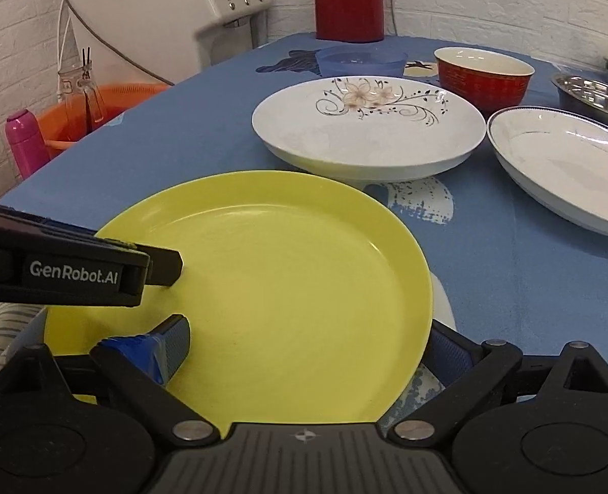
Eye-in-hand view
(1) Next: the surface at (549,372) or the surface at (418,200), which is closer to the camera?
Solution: the surface at (549,372)
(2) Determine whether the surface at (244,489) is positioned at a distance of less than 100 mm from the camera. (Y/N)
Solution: Y
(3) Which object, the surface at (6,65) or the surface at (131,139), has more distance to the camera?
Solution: the surface at (6,65)
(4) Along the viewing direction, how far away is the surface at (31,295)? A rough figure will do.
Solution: 80 mm
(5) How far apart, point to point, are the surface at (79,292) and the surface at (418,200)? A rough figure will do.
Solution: 204 mm
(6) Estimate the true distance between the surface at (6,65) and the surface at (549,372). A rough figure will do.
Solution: 1084 mm
